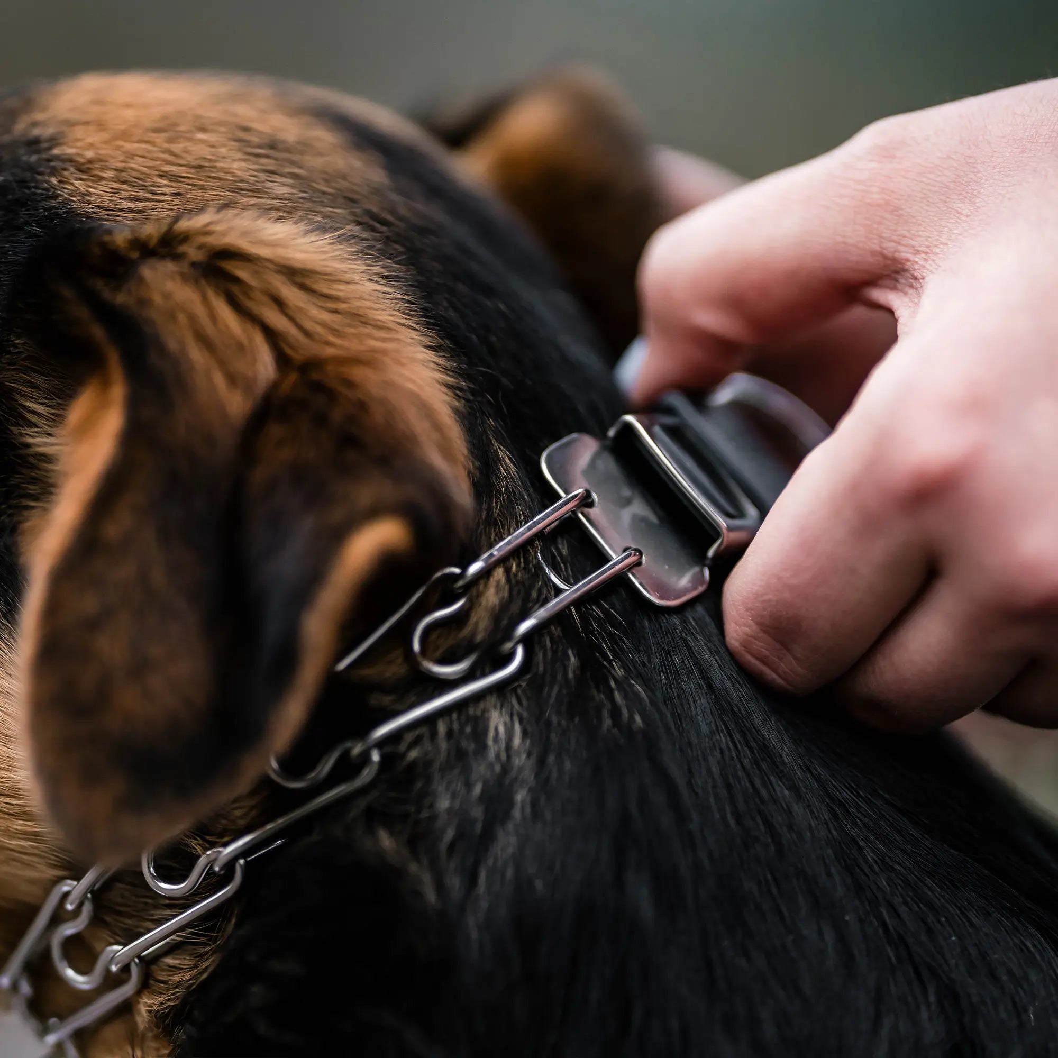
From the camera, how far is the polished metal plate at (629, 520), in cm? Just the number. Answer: 25.0
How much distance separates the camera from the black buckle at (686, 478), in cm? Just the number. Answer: 25.5
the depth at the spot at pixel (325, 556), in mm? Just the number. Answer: 209
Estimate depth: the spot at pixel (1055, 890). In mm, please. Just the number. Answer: 275
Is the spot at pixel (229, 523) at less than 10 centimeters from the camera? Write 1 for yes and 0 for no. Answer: 0
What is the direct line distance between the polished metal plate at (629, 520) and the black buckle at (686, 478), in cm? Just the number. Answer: 1.4
